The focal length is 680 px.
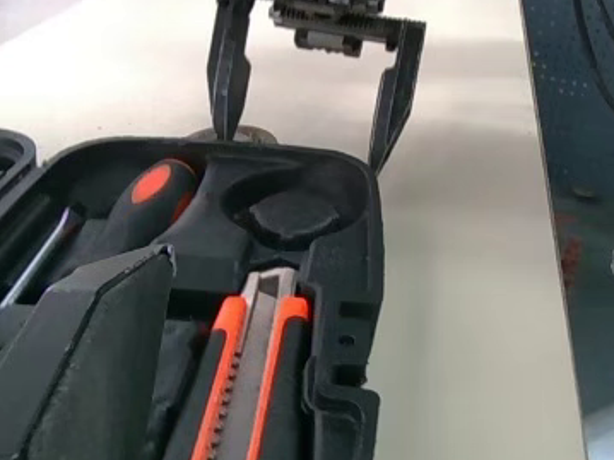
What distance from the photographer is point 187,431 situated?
176 mm

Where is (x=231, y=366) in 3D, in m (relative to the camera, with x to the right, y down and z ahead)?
(-0.021, 0.039, 0.193)

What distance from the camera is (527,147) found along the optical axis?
353mm

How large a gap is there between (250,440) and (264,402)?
0.040 feet

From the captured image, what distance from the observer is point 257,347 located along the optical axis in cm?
20.0

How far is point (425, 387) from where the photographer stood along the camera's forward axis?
21.3 cm

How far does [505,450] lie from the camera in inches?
7.56

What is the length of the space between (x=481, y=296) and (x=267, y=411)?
0.108m

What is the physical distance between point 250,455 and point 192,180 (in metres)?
0.142

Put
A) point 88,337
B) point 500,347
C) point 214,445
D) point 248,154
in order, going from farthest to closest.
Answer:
point 248,154 > point 500,347 > point 214,445 > point 88,337

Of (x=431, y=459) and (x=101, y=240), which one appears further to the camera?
(x=101, y=240)

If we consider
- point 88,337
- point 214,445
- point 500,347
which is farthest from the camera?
point 500,347

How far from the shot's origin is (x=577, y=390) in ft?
0.693

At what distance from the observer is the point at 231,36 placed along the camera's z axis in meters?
0.310

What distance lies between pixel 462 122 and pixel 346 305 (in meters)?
0.209

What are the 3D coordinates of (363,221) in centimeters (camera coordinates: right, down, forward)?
(2.1, -0.3, 25.0)

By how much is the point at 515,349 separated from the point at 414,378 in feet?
0.126

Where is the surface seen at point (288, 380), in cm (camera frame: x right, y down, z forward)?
(-0.5, 4.2, 18.6)

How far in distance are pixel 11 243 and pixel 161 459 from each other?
0.109 m

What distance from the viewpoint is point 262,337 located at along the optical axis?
8.03 inches

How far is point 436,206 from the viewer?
30.4cm

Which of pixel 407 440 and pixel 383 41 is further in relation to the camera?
pixel 383 41
